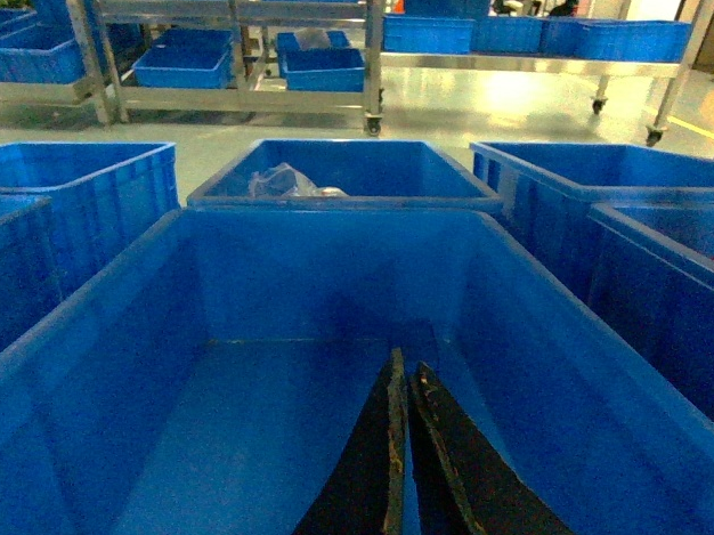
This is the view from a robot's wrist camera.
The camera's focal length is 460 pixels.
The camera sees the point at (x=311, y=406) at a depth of 43.3cm.
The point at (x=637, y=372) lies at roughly 22.3cm from the camera.
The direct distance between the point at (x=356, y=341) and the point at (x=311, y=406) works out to 10.9cm.
